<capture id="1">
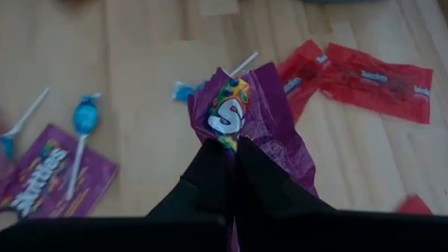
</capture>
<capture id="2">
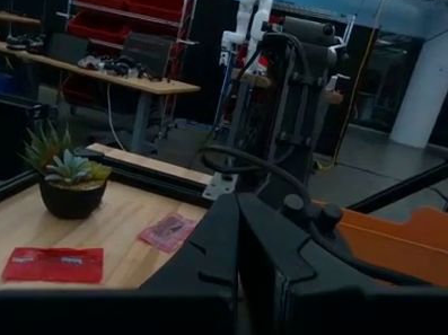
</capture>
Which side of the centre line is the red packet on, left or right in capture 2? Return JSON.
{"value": "left"}
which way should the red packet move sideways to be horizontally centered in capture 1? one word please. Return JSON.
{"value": "left"}
